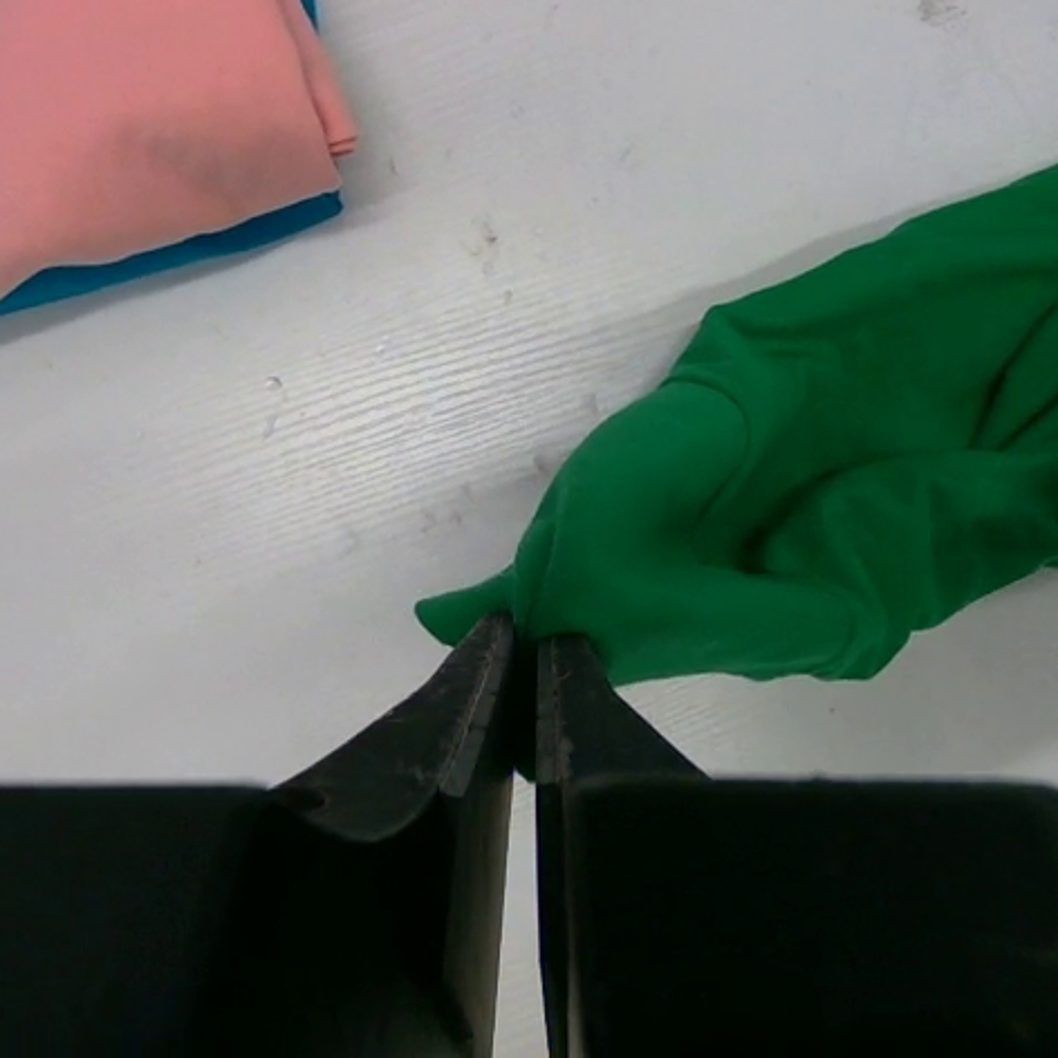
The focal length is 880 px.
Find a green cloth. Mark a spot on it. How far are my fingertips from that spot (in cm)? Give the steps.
Where the fingertips would meet: pixel (529, 634), depth ≈ 14.9 cm
Green cloth: pixel (857, 447), depth ≈ 32.4 cm
Ahead = object depth - fingertip depth = 32.4 - 14.9 = 17.5 cm
Right of the fingertips ≈ 11.5 cm
Down from the fingertips ≈ -4.9 cm
Total distance = sqrt(ahead^2 + right^2 + down^2) = sqrt(17.5^2 + 11.5^2 + (-4.9)^2) = 21.5 cm
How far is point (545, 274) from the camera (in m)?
0.329
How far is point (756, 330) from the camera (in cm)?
31.7
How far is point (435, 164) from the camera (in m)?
0.323
